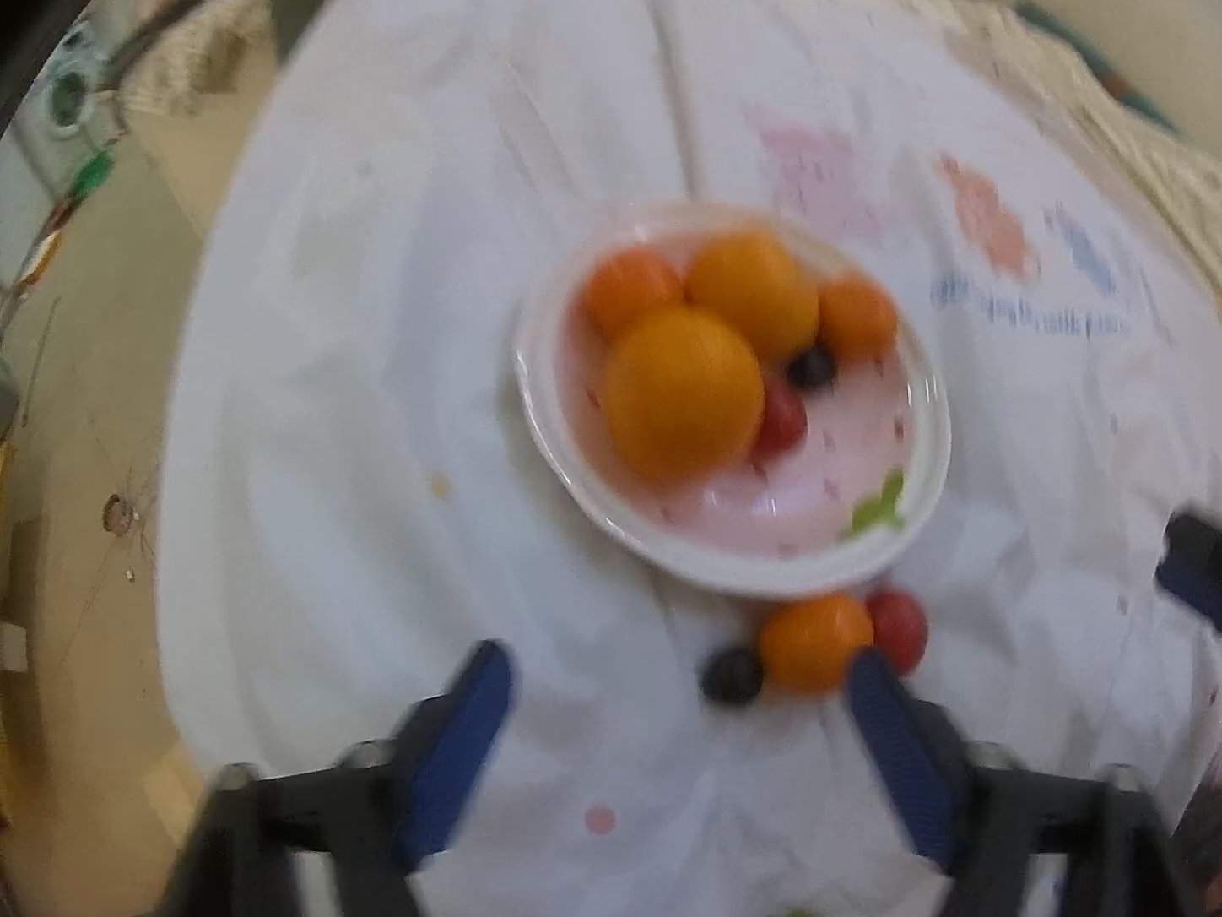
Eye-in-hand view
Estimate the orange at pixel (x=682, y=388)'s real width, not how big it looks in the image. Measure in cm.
5.7 cm.
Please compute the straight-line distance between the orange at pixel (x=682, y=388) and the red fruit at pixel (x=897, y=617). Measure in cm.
12.1 cm.
